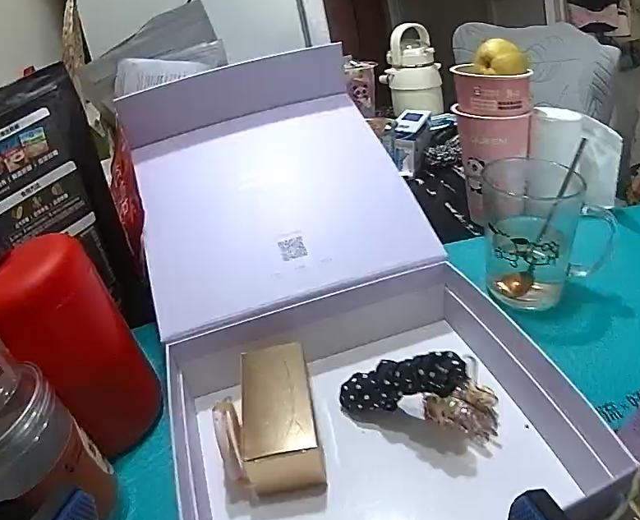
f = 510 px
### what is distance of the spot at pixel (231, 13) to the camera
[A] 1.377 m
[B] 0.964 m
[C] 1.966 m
B

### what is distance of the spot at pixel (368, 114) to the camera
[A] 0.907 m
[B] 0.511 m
A

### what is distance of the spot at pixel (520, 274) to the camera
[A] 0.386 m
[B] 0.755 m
A

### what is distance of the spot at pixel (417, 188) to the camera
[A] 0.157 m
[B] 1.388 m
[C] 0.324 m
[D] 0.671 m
D

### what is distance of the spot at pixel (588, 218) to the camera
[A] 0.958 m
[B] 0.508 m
B

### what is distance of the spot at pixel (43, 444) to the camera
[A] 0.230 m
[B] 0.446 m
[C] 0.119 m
A

